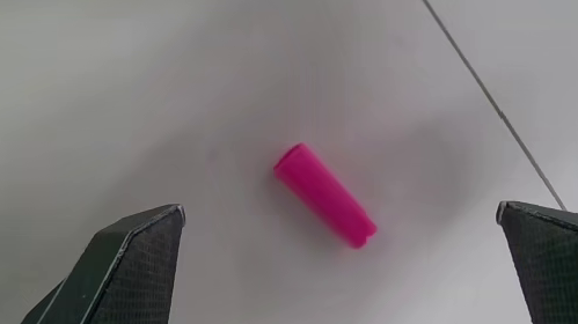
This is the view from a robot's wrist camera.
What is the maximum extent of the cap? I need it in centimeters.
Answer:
4 cm
